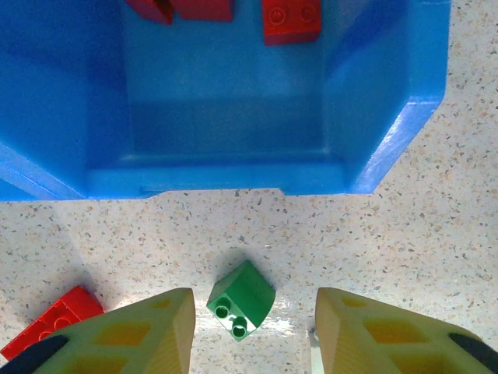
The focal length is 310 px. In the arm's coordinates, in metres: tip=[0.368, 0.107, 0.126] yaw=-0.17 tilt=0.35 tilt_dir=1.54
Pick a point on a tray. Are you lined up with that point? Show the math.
Tray: pixel (234, 183)
Going straight down, the gripper lands at: (262, 222)
Gap right in the image ~ -0.011 m
Gap up in the image ~ 0.032 m
Image right, in the arm's axes = (cos(yaw), sin(yaw)) = (cos(-0.17), sin(-0.17)) = (0.986, -0.169)
Image up, in the arm's axes = (-sin(yaw), cos(yaw)) = (0.169, 0.986)
Move = gap right * image right + gap up * image up = -0.011 * (0.986, -0.169) + 0.032 * (0.169, 0.986) = (-0.005, 0.033) m
Target = tip + move = (0.368, 0.107) + (-0.005, 0.033) = (0.363, 0.140) m
Length of the move = sqrt((-0.005)**2 + 0.033**2) = 0.033 m
Lined up (within 0.02 m)? 0.033 >= 0.02, so no
